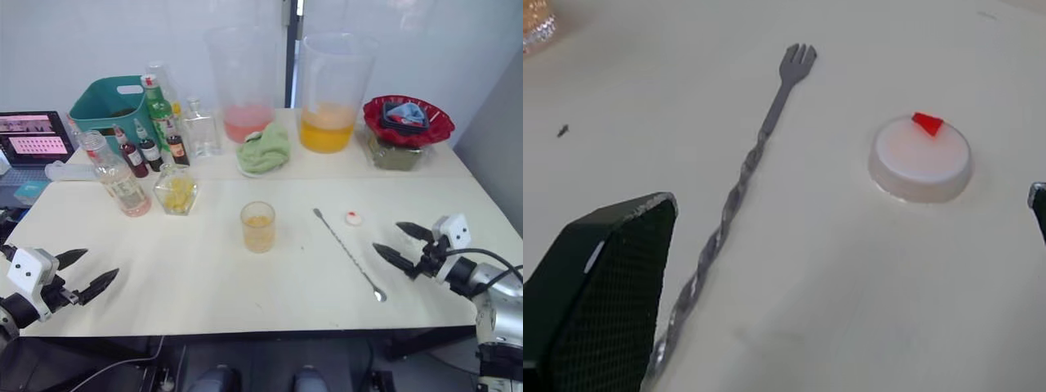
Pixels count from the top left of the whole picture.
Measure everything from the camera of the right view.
Does the cap @ (x=919, y=157) measure less than 2 centimetres from side to side? Return a boolean.
False
